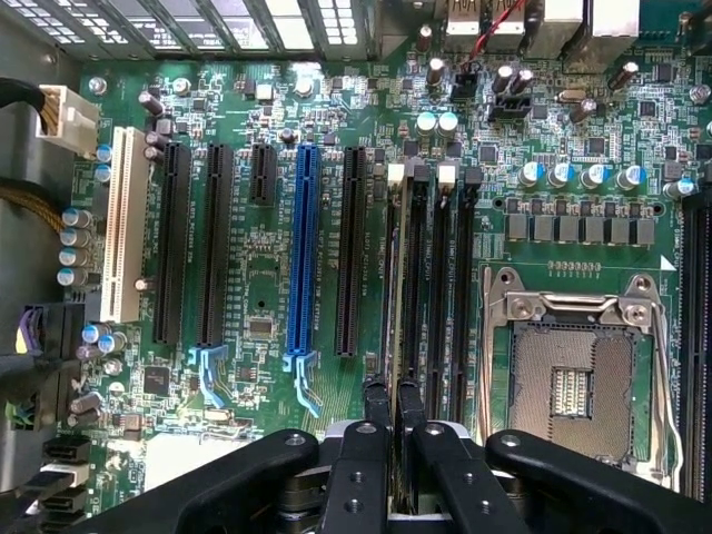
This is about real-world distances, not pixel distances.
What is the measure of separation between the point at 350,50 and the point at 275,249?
93mm

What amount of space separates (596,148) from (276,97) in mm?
143

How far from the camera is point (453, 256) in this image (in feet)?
0.62

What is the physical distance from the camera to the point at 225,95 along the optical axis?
0.20 metres

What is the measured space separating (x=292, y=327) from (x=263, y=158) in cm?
7.5

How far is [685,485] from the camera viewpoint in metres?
0.17

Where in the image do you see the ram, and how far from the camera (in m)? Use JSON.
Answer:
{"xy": [392, 284], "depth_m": 0.190}

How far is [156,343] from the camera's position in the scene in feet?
0.62

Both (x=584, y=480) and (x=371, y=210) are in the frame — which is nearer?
(x=584, y=480)

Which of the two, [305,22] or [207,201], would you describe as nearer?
[305,22]

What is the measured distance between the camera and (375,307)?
0.19 meters

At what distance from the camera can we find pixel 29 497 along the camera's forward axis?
17.8 cm

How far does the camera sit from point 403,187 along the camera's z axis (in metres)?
0.18

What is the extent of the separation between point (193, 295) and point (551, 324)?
157mm

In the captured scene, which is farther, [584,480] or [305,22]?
[305,22]

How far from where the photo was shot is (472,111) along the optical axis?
192mm

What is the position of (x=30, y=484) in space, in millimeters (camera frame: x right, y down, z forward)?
(-137, 90, 183)

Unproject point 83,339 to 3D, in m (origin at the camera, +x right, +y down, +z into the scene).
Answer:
(-0.124, 0.031, 0.198)
